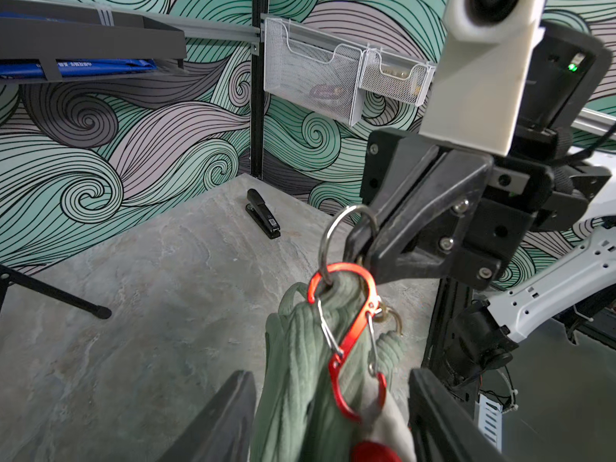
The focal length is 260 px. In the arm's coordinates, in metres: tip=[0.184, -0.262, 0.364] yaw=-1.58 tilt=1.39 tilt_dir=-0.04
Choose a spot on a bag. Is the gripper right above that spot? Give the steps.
Bag: pixel (298, 360)
Going straight down, the gripper lands at: (329, 388)
Gap right in the image ≈ -0.013 m
Gap up in the image ≈ 0.005 m
Image right, in the arm's axes = (cos(yaw), sin(yaw)) = (cos(-1.58), sin(-1.58)) = (-0.009, -1.000)
Image up, in the arm's axes = (-sin(yaw), cos(yaw)) = (1.000, -0.009)
Move = gap right * image right + gap up * image up = -0.013 * (-0.009, -1.000) + 0.005 * (1.000, -0.009) = (0.005, 0.013) m
New position = tip + move = (0.184, -0.262) + (0.005, 0.013) = (0.189, -0.249) m
Length of the move = sqrt(0.005^2 + 0.013^2) = 0.014 m
Lined up (within 0.02 m)? 0.014 < 0.02, so yes
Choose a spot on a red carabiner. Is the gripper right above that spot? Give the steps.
Red carabiner: pixel (354, 328)
Going straight down, the gripper lands at: (329, 388)
Gap right in the image ≈ 0.008 m
Gap up in the image ≈ 0.015 m
Image right, in the arm's axes = (cos(yaw), sin(yaw)) = (cos(-1.58), sin(-1.58)) = (-0.009, -1.000)
Image up, in the arm's axes = (-sin(yaw), cos(yaw)) = (1.000, -0.009)
Move = gap right * image right + gap up * image up = 0.008 * (-0.009, -1.000) + 0.015 * (1.000, -0.009) = (0.015, -0.008) m
New position = tip + move = (0.184, -0.262) + (0.015, -0.008) = (0.199, -0.270) m
Length of the move = sqrt(0.015^2 + (-0.008)^2) = 0.017 m
Lined up (within 0.02 m)? 0.017 < 0.02, so yes
